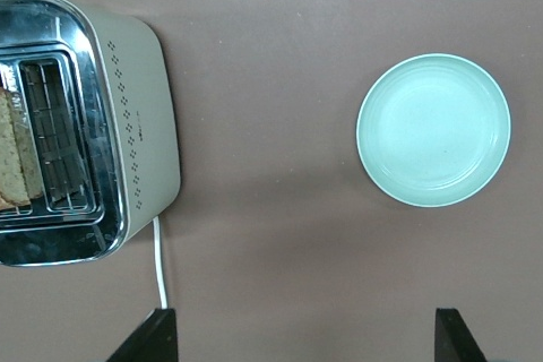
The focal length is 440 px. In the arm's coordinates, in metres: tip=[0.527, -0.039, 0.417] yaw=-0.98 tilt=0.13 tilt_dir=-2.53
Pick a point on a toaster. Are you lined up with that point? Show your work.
Toaster: pixel (80, 68)
Going straight down, the gripper lands at: (326, 130)
Offset right in the image ≈ -0.211 m
Offset up in the image ≈ 0.091 m
Image right, in the arm's axes = (cos(yaw), sin(yaw)) = (cos(-0.98), sin(-0.98)) = (0.557, -0.830)
Image up, in the arm's axes = (-sin(yaw), cos(yaw)) = (0.830, 0.557)
Move = offset right · image right + offset up · image up = -0.211 · (0.557, -0.830) + 0.091 · (0.830, 0.557) = (-0.042, 0.226) m
Goal = tip + move = (0.527, -0.039) + (-0.042, 0.226) = (0.485, 0.187) m
Length of the move = √((-0.042)² + 0.226²) = 0.230 m
Lined up (within 0.02 m)? 0.230 ≥ 0.02, so no
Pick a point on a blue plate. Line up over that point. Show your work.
Blue plate: pixel (433, 125)
Going straight down, the gripper lands at: (326, 130)
Offset right in the image ≈ 0.142 m
Offset up in the image ≈ 0.003 m
Image right, in the arm's axes = (cos(yaw), sin(yaw)) = (cos(-0.98), sin(-0.98)) = (0.557, -0.830)
Image up, in the arm's axes = (-sin(yaw), cos(yaw)) = (0.830, 0.557)
Move = offset right · image right + offset up · image up = 0.142 · (0.557, -0.830) + 0.003 · (0.830, 0.557) = (0.082, -0.116) m
Goal = tip + move = (0.527, -0.039) + (0.082, -0.116) = (0.609, -0.155) m
Length of the move = √(0.082² + (-0.116)²) = 0.142 m
Lined up already (within 0.02 m)? 0.142 ≥ 0.02, so no
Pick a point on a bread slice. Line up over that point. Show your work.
Bread slice: pixel (6, 180)
Going straight down, the gripper lands at: (326, 130)
Offset right in the image ≈ -0.272 m
Offset up in the image ≈ -0.001 m
Image right, in the arm's axes = (cos(yaw), sin(yaw)) = (cos(-0.98), sin(-0.98)) = (0.557, -0.830)
Image up, in the arm's axes = (-sin(yaw), cos(yaw)) = (0.830, 0.557)
Move = offset right · image right + offset up · image up = -0.272 · (0.557, -0.830) + (-0.001) · (0.830, 0.557) = (-0.152, 0.225) m
Goal = tip + move = (0.527, -0.039) + (-0.152, 0.225) = (0.375, 0.186) m
Length of the move = √((-0.152)² + 0.225²) = 0.272 m
Lined up already (within 0.02 m)? 0.272 ≥ 0.02, so no
